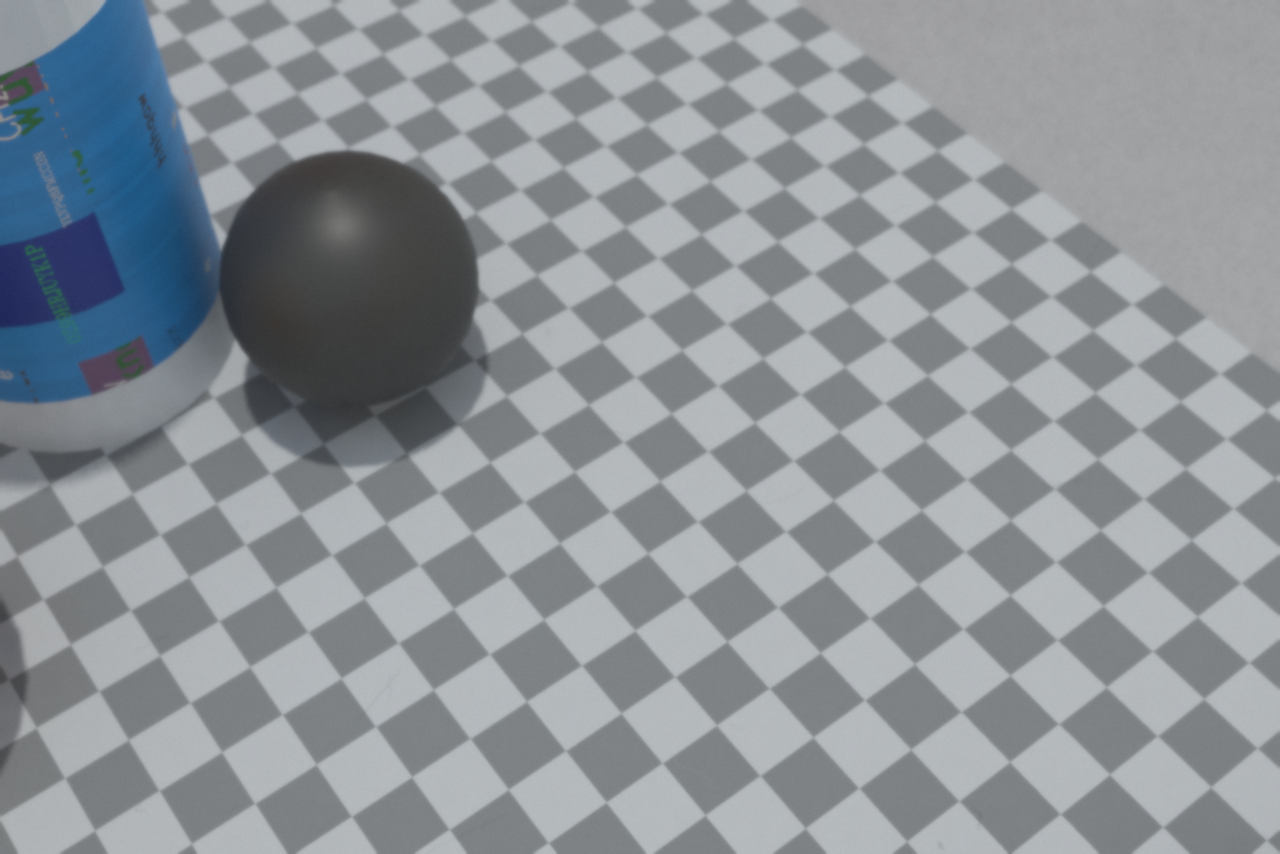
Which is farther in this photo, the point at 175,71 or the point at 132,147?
the point at 175,71

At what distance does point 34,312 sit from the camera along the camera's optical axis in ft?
0.895

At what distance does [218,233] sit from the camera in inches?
13.30

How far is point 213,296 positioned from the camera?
1.000 feet

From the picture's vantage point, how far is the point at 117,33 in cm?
25.2

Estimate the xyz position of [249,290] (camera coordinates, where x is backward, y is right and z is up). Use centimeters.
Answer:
(-27.8, -6.8, 2.4)

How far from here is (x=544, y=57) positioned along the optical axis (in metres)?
0.372

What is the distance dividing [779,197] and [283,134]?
111 mm

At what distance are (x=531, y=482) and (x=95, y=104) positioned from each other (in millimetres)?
101

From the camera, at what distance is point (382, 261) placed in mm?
275

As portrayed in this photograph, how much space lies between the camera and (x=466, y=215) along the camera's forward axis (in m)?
0.340

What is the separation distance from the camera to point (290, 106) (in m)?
0.362

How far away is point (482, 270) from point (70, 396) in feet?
0.281

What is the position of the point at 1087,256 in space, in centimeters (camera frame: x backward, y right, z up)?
(-33.1, 9.3, 3.5)

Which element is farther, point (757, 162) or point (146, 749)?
point (757, 162)

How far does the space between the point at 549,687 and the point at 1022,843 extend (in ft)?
0.266

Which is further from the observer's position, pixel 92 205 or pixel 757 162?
pixel 757 162
